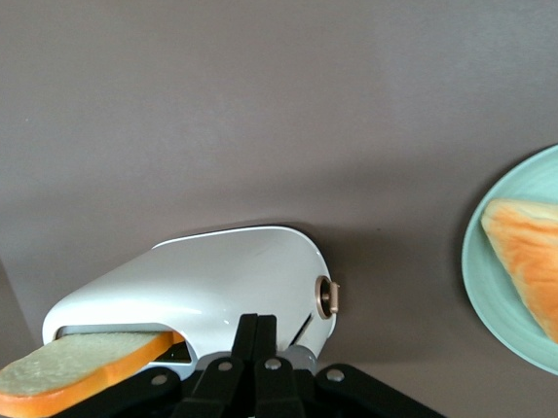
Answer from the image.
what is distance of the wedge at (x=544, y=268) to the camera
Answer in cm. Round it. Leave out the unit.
26

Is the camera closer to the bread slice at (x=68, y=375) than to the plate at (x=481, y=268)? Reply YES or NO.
YES

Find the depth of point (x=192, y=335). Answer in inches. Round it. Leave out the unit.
10

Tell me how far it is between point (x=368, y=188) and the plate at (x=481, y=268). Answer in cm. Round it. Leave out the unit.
12

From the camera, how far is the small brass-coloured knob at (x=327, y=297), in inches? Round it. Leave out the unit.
13

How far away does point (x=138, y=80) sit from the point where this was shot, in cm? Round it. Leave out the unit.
42

